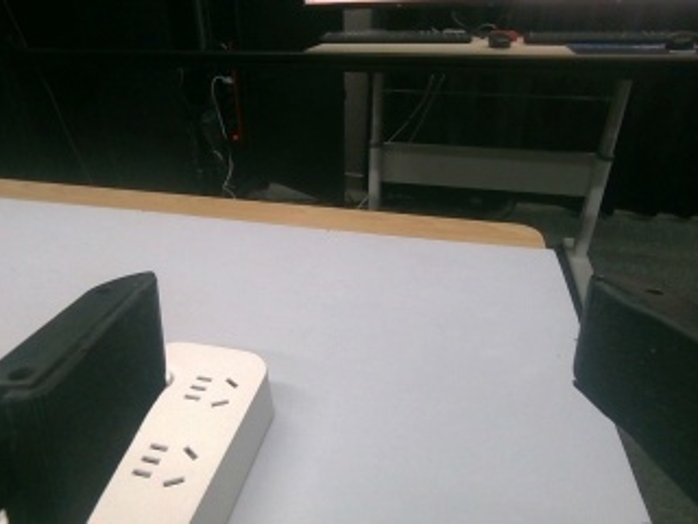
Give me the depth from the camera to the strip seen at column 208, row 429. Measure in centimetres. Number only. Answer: 20.4
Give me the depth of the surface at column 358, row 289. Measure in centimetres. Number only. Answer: 35.4
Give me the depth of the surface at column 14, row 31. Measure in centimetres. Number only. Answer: 106.7
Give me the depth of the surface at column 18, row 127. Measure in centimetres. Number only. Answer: 113.4
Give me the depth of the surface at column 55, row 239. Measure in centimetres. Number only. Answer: 41.2
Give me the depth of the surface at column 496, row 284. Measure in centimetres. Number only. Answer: 36.5
